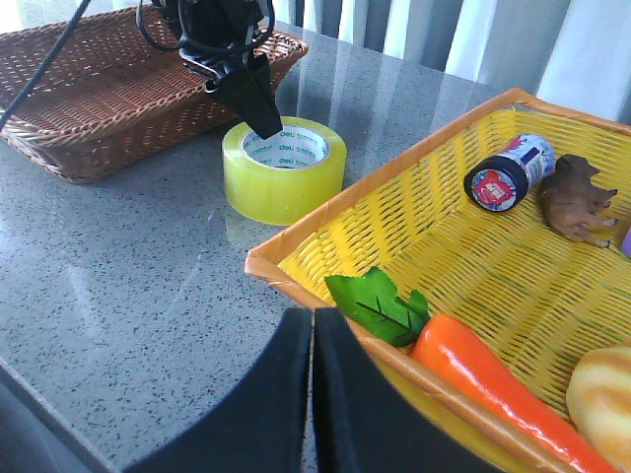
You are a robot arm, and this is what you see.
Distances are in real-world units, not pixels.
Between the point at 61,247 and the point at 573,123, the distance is 478 millimeters.
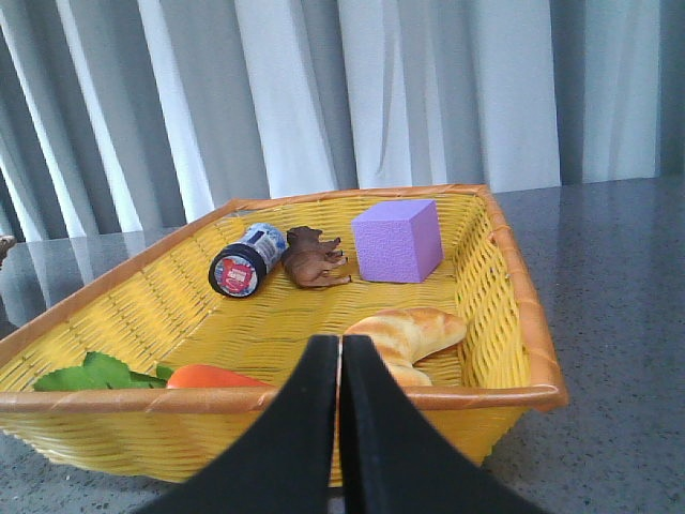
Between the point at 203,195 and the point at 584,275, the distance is 550 millimeters.
